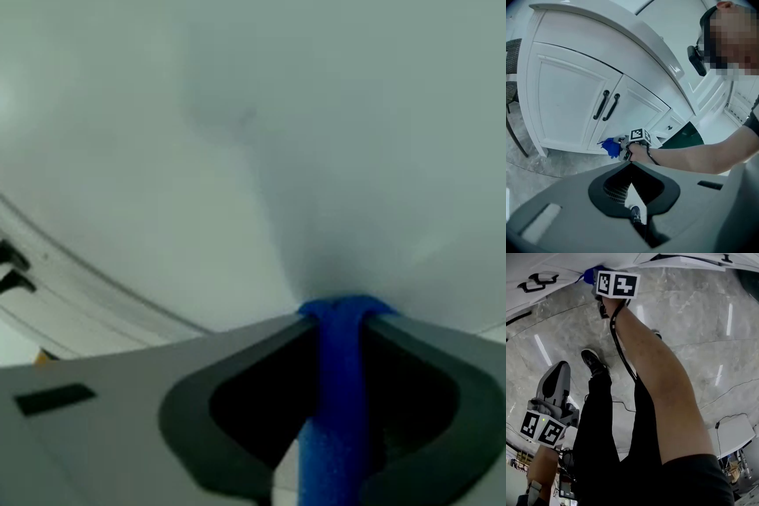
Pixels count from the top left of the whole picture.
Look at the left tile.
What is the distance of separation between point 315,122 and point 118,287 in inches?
5.30

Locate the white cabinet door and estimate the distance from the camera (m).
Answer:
(306,58), 0.046 m

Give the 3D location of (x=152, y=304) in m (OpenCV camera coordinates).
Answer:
(-0.055, 0.029, 0.153)

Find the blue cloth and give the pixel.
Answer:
(330, 447)

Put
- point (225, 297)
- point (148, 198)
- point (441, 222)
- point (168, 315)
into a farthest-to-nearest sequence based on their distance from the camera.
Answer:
point (168, 315), point (225, 297), point (148, 198), point (441, 222)

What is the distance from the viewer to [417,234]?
0.239 ft

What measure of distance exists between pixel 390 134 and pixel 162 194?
6.9 centimetres

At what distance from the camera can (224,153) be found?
0.068 m

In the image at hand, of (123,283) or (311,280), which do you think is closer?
(311,280)

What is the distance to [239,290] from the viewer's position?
120 millimetres

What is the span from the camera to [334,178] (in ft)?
0.213

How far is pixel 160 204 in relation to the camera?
0.088 m

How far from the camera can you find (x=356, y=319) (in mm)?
106

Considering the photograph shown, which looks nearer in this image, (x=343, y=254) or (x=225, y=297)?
(x=343, y=254)

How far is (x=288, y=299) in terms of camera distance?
4.65 inches

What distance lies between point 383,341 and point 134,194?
0.323ft

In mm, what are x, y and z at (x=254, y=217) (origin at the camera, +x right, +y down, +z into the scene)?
(0, -11, 82)

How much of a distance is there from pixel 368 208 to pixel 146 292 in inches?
4.65

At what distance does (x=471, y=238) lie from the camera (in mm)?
69
